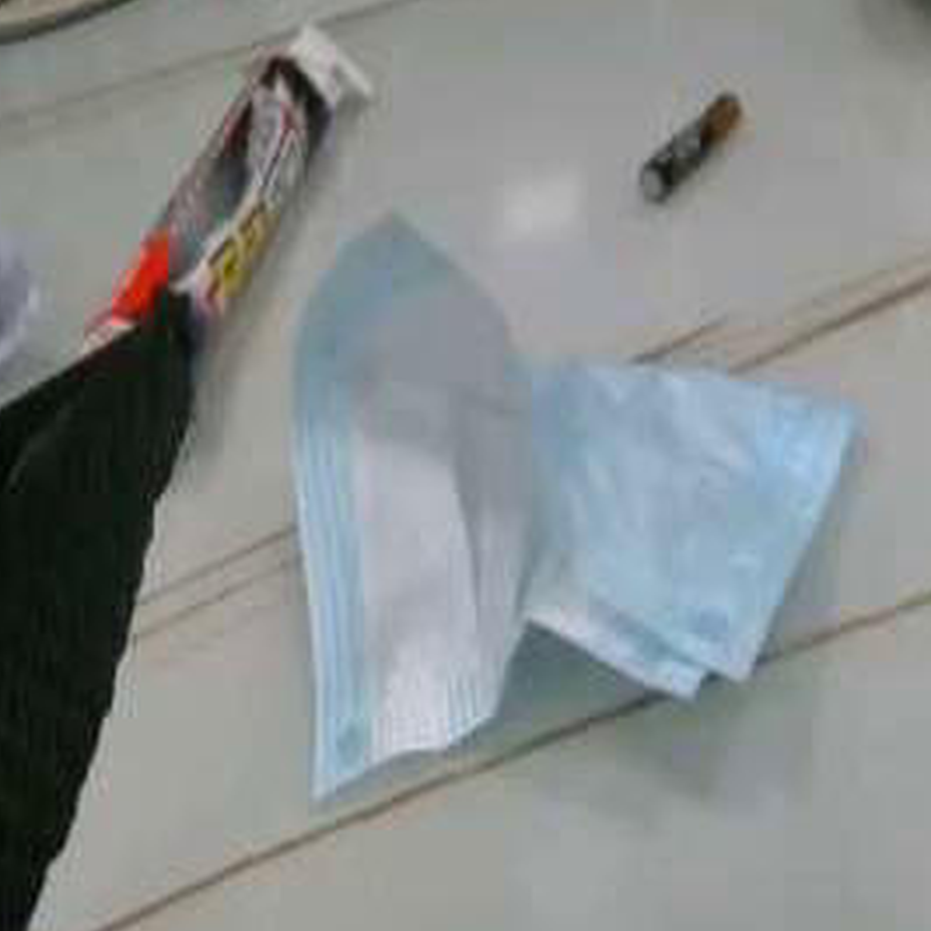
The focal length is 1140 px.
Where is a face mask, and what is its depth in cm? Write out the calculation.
Pixel: (624, 509)
Opposite edges: (300, 481), (748, 671)
Apparent size = √((748 - 300)² + (671 - 481)²) = 487 px
Physical size ≈ 10.6 cm
Distance = focal length × physical size / apparent size = 1140 × 10.6 / 487 = 24.8 cm
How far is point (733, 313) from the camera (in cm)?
30.3
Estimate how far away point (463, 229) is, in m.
0.37
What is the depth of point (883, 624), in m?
0.22
